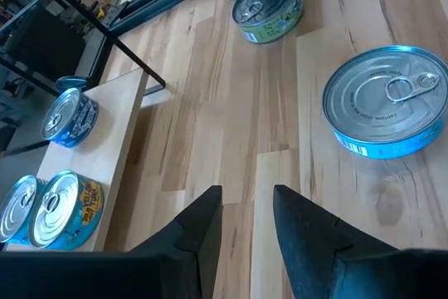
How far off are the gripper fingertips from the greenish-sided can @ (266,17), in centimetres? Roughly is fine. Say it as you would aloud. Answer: twenty-seven centimetres
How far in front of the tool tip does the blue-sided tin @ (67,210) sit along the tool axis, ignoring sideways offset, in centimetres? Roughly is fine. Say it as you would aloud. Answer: fourteen centimetres
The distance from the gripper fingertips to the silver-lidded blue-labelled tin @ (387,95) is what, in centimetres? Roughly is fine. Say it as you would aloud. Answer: fifteen centimetres
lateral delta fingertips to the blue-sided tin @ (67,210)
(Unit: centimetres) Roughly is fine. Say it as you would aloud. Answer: left eighteen centimetres
